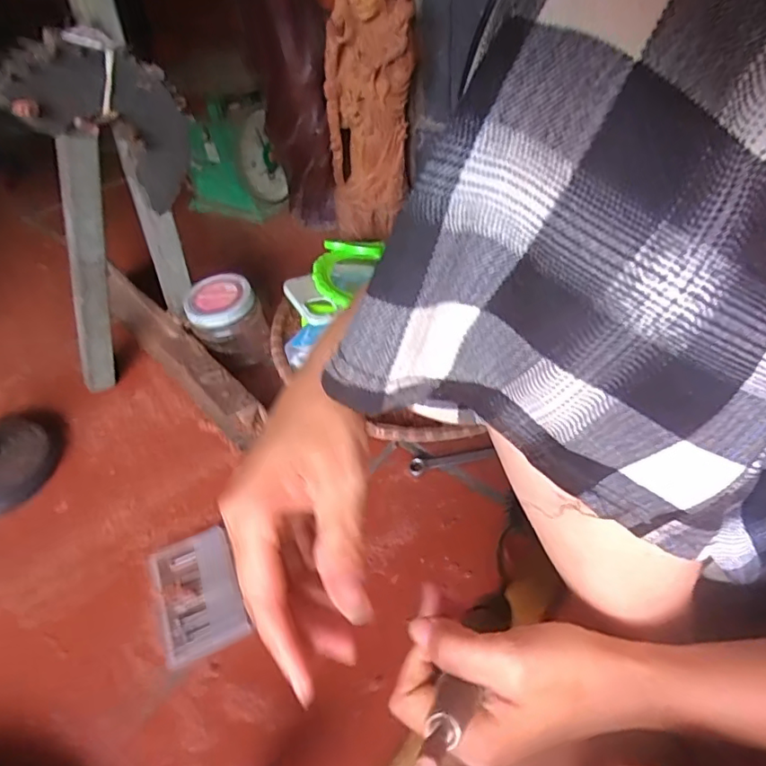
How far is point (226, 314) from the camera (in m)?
0.58
